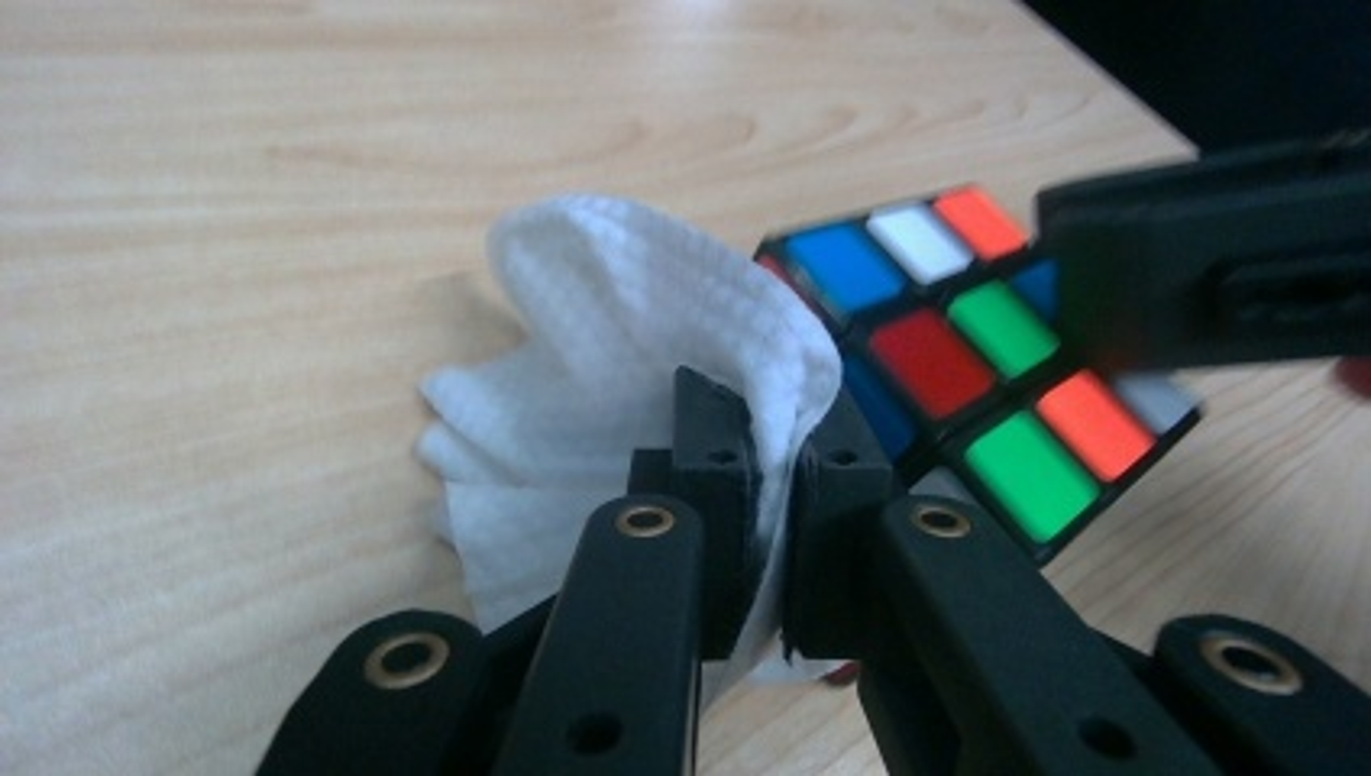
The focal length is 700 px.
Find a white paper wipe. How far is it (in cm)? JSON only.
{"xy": [641, 299], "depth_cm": 9.4}
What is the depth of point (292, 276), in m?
0.137
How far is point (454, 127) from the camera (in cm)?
17.9
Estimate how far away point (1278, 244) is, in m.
0.088
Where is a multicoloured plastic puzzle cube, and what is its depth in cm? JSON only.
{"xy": [1020, 431], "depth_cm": 9.2}
